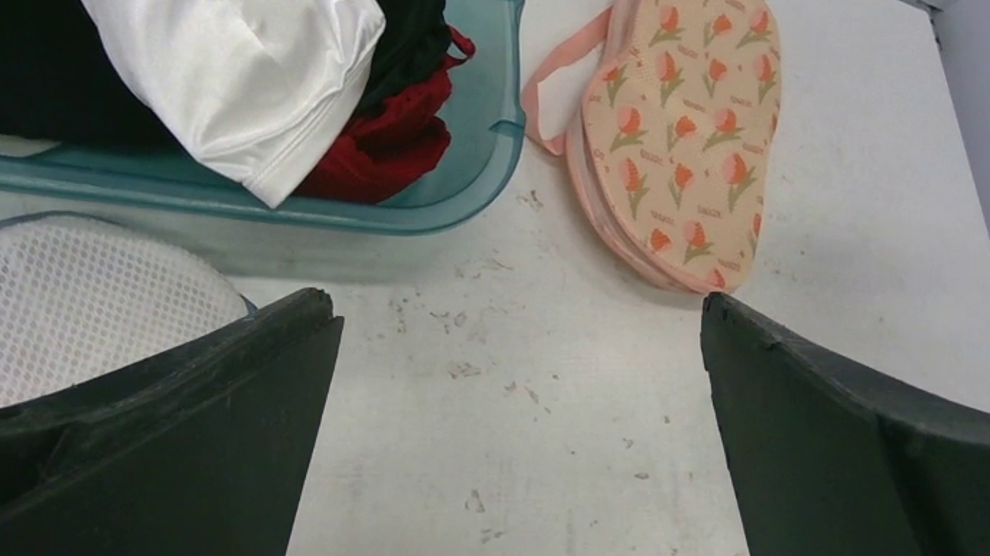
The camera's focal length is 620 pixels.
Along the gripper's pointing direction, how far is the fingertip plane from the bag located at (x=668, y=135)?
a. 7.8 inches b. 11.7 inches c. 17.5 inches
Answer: b
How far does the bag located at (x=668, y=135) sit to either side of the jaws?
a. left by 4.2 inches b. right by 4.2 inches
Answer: b
